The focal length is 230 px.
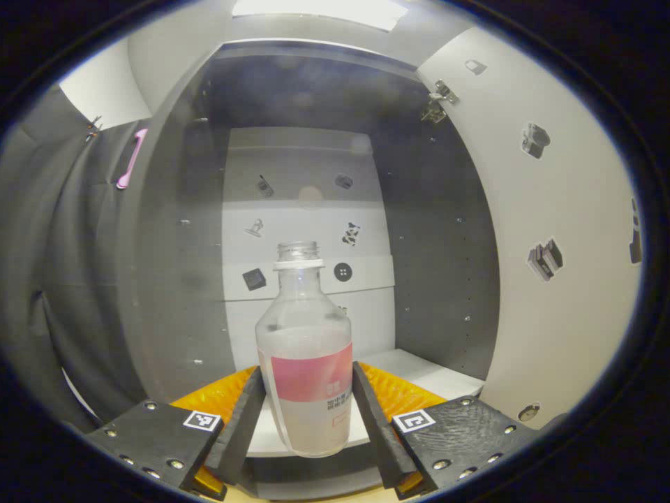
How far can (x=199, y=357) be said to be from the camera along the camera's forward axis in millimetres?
191

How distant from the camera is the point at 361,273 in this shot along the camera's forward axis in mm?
488

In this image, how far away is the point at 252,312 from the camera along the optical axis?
0.407 m

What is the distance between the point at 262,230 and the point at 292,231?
6.5cm

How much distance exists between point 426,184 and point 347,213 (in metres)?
0.199

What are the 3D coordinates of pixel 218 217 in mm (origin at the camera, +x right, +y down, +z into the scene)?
(-220, -74, 376)

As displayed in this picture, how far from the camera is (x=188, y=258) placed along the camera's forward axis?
208 millimetres

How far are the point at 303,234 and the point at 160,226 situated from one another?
33.8 cm

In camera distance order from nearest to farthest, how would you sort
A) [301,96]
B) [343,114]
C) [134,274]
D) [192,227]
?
[134,274] → [192,227] → [301,96] → [343,114]

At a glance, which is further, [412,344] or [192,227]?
[412,344]

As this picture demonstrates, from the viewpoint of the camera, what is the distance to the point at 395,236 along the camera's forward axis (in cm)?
49.9

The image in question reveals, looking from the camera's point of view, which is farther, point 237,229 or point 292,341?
point 237,229

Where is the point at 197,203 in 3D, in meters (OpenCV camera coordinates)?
(-0.179, -0.073, 0.248)

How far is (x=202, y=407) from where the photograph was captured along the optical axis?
2.62 inches

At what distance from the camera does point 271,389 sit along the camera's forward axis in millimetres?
107

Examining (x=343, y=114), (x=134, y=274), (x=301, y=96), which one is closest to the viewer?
(x=134, y=274)

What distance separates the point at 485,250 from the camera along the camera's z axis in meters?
0.267

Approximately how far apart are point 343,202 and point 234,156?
0.296 m

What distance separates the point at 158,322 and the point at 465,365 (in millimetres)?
414

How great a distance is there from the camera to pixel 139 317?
95 millimetres

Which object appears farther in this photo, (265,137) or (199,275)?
(265,137)

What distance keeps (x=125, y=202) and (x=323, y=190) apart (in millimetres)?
438

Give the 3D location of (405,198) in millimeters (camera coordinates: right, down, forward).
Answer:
(153, -129, 453)
